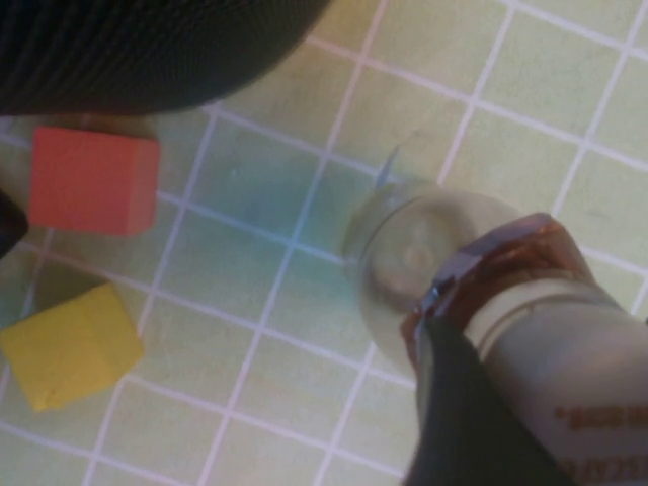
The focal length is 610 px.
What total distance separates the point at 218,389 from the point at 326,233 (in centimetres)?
8.4

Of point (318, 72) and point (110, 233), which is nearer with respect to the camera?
point (110, 233)

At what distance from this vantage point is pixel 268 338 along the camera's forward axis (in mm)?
268

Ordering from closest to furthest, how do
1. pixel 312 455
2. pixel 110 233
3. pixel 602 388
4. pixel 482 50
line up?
pixel 602 388 < pixel 110 233 < pixel 482 50 < pixel 312 455

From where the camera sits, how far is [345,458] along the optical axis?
0.905 ft

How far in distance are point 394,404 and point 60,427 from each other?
0.148 meters

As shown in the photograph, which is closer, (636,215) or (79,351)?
(79,351)

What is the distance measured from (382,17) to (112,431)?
211mm

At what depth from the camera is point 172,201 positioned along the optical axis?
26.0 centimetres

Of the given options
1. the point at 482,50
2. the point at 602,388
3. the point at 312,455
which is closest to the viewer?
the point at 602,388

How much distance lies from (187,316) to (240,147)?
0.076 meters

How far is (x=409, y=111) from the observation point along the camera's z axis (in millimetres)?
254

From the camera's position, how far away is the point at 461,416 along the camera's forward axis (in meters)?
0.077

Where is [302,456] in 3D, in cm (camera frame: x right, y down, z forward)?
(-0.9, 9.0, 27.6)

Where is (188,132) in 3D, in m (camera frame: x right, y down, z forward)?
(-0.055, -0.051, 0.256)

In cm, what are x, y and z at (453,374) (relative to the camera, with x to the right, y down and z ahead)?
(1.9, 1.8, 9.1)

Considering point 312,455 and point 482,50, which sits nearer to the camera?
point 482,50

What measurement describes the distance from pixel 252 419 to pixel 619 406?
0.203 metres

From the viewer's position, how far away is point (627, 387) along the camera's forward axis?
3.58 inches

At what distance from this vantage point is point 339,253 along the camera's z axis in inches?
10.34

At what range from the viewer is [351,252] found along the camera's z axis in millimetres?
248

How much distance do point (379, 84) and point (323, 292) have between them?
90 millimetres

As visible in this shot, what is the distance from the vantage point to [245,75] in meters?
0.231
